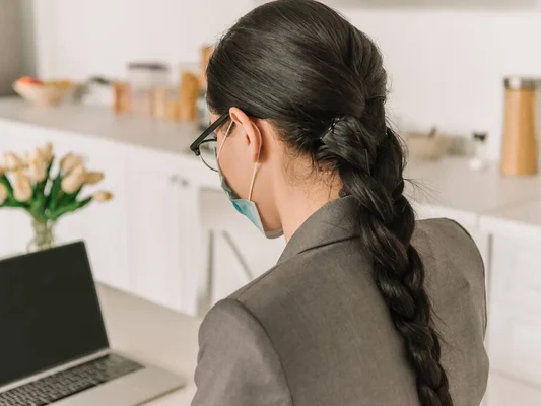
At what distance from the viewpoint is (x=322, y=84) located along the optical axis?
1072 millimetres

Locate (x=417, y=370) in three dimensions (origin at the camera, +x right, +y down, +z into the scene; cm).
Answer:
(18, 20, 106)

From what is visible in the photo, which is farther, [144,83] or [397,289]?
[144,83]

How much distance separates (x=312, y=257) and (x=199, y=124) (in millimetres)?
2642

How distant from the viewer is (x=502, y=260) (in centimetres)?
230

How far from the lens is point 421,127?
3.14 metres

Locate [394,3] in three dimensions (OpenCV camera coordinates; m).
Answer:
(0.42, -0.67, 2.99)

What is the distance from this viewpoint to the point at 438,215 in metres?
2.40

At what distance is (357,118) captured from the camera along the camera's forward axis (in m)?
1.11

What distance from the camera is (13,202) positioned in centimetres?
189

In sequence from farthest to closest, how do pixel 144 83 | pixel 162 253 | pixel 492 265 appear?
pixel 144 83
pixel 162 253
pixel 492 265

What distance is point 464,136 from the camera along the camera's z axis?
3031mm

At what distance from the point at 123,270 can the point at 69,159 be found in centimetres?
176

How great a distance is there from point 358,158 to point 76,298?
780 millimetres

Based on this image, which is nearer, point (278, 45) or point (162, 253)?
point (278, 45)

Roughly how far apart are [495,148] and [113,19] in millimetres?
2151

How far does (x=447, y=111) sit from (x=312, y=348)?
2.23m

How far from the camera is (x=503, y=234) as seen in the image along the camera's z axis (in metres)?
2.27

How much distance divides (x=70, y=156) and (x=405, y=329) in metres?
1.07

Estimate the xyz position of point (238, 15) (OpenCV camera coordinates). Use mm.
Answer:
(-136, -784, 3696)

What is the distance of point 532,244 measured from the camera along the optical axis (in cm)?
222

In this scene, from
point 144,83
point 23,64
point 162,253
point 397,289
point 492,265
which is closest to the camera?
point 397,289
